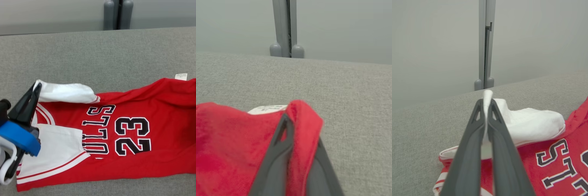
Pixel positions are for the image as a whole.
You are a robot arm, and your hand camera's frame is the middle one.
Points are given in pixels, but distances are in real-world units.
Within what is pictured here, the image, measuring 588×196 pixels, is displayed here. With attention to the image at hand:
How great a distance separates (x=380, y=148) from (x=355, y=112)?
5.0 cm

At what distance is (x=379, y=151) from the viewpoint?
0.168m

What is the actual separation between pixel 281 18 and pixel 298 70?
0.327 metres

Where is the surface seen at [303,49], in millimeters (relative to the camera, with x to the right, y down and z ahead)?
(29, -151, 588)

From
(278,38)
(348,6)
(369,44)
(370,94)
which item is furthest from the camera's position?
(278,38)

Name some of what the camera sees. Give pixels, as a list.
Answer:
- white label (266, 110)

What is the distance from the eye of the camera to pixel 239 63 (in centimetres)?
30.6

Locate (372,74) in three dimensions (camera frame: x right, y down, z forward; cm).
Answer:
(11.5, -3.5, 27.4)

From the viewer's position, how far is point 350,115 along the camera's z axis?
0.663 ft

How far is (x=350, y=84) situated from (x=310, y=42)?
35.8cm

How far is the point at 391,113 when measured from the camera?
204 millimetres

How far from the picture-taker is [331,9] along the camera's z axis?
1.641 feet

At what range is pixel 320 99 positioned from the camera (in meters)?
0.223

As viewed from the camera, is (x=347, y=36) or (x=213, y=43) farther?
(x=213, y=43)

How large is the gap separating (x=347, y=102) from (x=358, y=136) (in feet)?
0.163

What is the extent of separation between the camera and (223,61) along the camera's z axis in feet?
1.034

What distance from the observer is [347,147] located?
0.171 metres

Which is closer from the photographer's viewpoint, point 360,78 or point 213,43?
point 360,78
